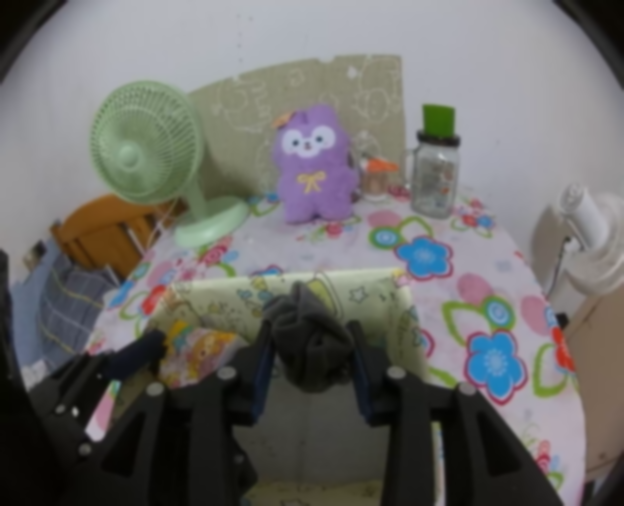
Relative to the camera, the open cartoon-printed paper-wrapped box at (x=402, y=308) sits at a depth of 0.140 m.
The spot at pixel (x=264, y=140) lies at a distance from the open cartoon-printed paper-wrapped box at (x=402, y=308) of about 0.449 m.
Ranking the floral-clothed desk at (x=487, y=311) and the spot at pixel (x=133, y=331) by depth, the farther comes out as the spot at pixel (x=133, y=331).
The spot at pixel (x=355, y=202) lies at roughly 0.436 m from the camera.
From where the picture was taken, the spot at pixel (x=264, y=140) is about 0.447 m away.
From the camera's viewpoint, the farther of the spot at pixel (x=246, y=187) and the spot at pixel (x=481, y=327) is the spot at pixel (x=246, y=187).
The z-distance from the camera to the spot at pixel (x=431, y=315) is 0.233 m.
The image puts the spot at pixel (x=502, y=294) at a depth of 0.228 m.
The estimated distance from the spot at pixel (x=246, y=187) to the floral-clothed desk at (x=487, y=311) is 0.526 m.
